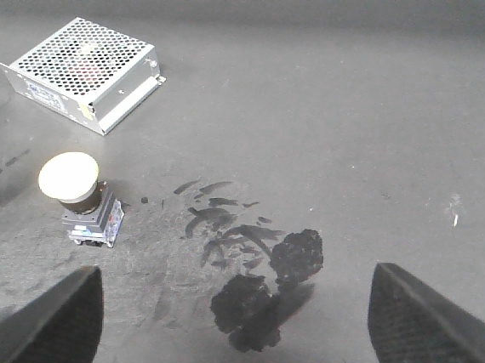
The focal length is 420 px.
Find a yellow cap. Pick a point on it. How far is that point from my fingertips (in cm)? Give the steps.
Where the fingertips would meet: pixel (238, 295), depth ≈ 12.0 cm
Yellow cap: pixel (66, 178), depth ≈ 28.8 cm
Forward = object depth − fingertip depth = 28.8 − 12.0 = 16.8 cm
Right of the fingertips ≈ -11.6 cm
Down from the fingertips ≈ -3.9 cm
Total distance = √(forward² + right² + down²) = √(16.8² + (-11.6)² + (-3.9)²) = 20.8 cm
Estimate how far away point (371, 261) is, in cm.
32.1
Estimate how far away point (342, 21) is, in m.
0.507
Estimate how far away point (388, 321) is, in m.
0.108
